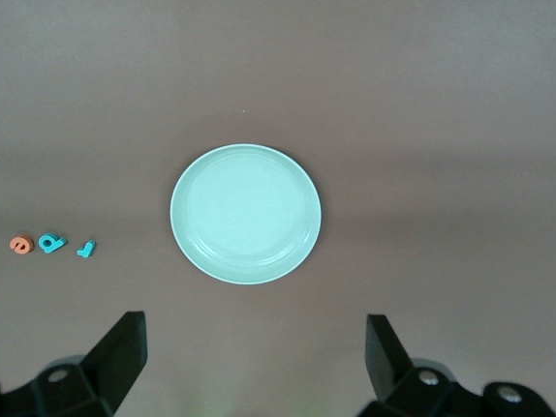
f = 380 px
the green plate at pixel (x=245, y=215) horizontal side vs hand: left
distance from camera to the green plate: 51.5 centimetres
